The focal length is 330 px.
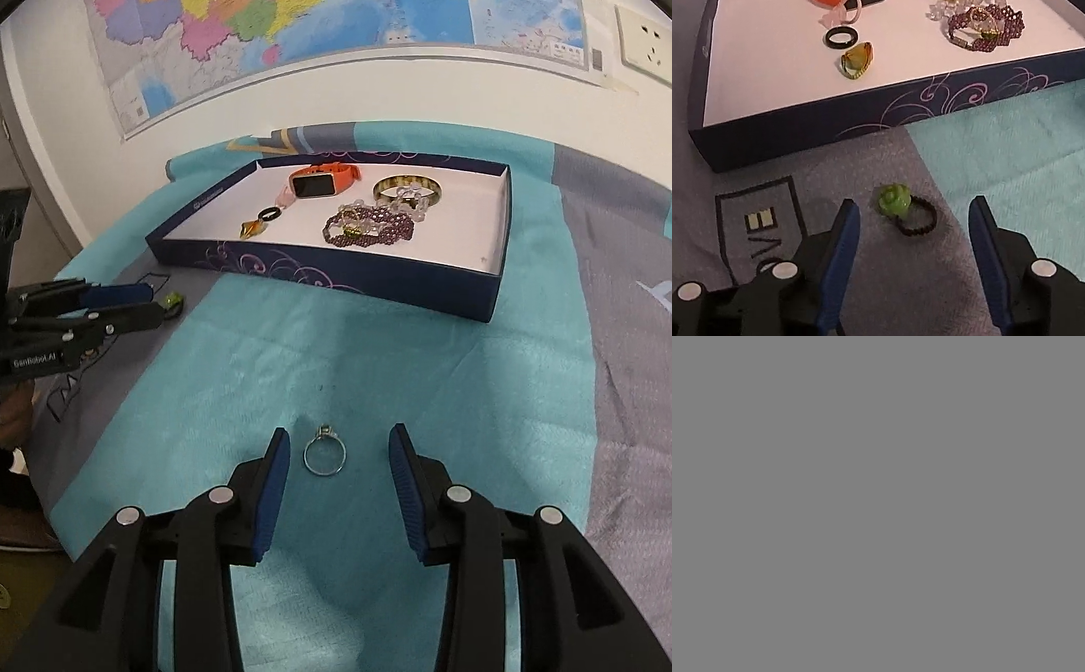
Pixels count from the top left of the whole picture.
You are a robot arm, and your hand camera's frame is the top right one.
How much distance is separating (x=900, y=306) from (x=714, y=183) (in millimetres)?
103

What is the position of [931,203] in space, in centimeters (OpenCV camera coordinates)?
(2.3, 1.6, 14.8)

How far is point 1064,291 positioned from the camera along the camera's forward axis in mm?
65

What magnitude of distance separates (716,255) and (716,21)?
0.587 feet

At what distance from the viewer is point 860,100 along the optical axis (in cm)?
14.5

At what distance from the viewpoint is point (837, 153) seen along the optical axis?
0.531ft

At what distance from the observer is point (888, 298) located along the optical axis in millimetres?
124

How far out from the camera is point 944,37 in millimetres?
216

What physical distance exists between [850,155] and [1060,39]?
0.195 m

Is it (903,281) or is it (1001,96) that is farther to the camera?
(1001,96)

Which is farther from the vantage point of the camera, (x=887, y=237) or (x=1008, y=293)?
(x=887, y=237)

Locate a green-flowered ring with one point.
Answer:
(904, 209)

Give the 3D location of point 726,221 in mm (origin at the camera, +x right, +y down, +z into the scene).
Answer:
(-69, 26, 139)

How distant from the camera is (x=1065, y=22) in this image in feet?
0.786

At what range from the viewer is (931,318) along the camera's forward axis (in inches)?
4.69

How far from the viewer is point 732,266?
0.128 m

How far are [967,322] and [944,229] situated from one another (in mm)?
42

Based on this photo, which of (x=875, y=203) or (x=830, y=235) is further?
(x=875, y=203)
